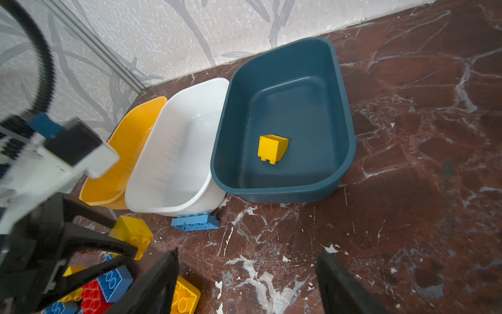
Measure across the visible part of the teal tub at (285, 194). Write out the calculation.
Real size: about 16.3 cm
Edges: (215, 140), (350, 111)
Apparent size = sqrt((350 - 215)^2 + (140 - 111)^2) = 138 px
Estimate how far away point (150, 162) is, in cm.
32.2
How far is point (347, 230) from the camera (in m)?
0.190
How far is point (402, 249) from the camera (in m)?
0.165
